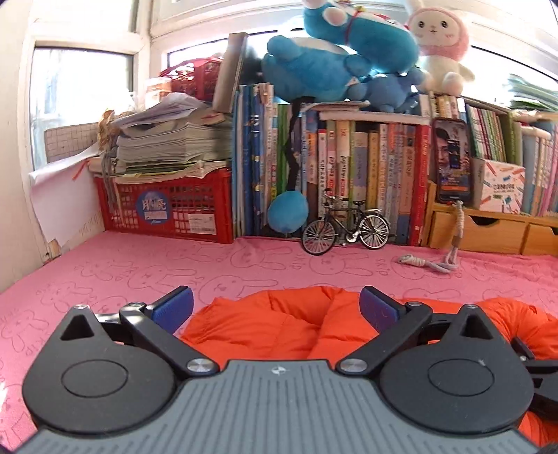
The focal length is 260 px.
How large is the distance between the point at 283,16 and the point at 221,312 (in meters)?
0.666

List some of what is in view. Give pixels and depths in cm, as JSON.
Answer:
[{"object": "pink bunny-print cloth", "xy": [140, 269], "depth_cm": 38.5}]

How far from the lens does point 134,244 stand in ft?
1.568

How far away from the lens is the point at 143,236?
51.5 centimetres

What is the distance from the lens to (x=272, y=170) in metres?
0.455

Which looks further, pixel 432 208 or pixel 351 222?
pixel 351 222

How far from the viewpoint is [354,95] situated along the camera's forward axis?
1.353ft

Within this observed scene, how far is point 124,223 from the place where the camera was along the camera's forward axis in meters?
0.542

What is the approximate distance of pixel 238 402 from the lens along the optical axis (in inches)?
1.80

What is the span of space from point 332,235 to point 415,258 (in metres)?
0.146

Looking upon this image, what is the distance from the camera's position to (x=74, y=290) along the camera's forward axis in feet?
1.022

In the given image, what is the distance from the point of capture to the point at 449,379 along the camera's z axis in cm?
4.4

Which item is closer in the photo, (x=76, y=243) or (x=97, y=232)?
(x=76, y=243)

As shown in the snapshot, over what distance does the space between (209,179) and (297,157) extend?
162 millimetres

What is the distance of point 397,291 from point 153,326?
0.325m

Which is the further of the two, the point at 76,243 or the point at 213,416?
the point at 76,243

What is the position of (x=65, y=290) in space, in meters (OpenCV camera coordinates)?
(-0.343, 0.102, 0.308)

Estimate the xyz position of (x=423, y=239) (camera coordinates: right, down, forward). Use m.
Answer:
(0.267, 0.023, 0.425)
